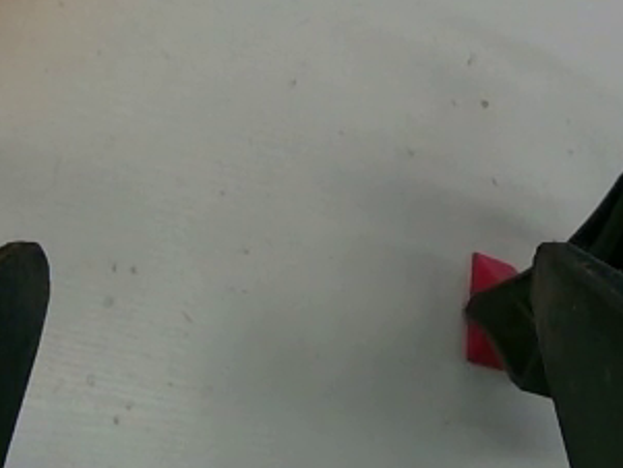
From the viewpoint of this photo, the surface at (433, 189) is 42.8 centimeters away.
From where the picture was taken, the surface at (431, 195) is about 42.6 centimeters away.
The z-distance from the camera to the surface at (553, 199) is 47.7 centimeters.
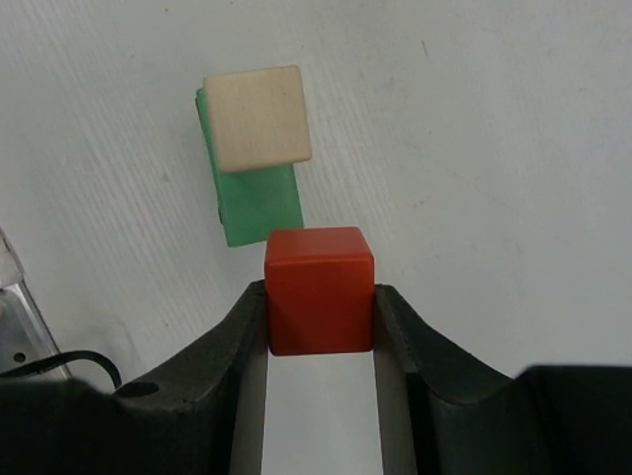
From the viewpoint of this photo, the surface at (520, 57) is 31.2 centimeters away.
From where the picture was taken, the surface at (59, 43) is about 27.0 centimeters away.
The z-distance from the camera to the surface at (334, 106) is 30.0 centimeters.
